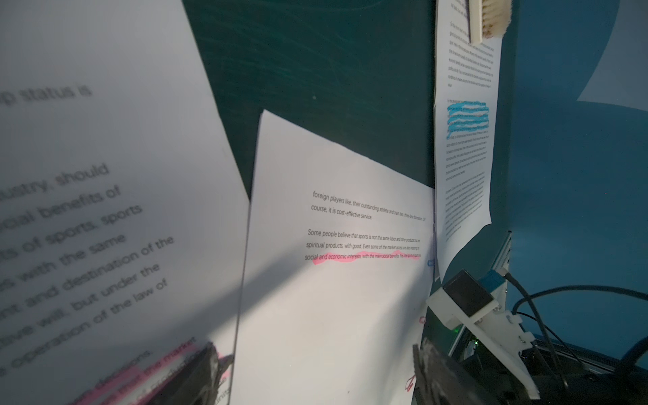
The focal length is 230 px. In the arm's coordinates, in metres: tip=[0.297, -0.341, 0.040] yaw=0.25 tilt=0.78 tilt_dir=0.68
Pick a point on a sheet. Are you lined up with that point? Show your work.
Sheet: at (125, 203)
Where the gripper would land if it went straight down: (283, 319)
Offset right in the picture ≈ -0.055 m
Offset up in the picture ≈ 0.060 m
Picture right, in the arm's axes = (cos(yaw), sin(yaw)) = (cos(0.25), sin(0.25)) = (0.969, 0.247)
Picture up, in the arm's axes = (-sin(yaw), cos(yaw)) = (-0.247, 0.969)
Move = offset right × picture right + offset up × picture up = -0.055 × (0.969, 0.247) + 0.060 × (-0.247, 0.969) = (-0.068, 0.045) m
Goal = tip + move = (0.297, -0.341) + (-0.068, 0.045) = (0.229, -0.296) m
Distance to move = √((-0.068)² + 0.045²) = 0.082 m
Lined up (within 0.02 m)? 0.082 ≥ 0.02, so no
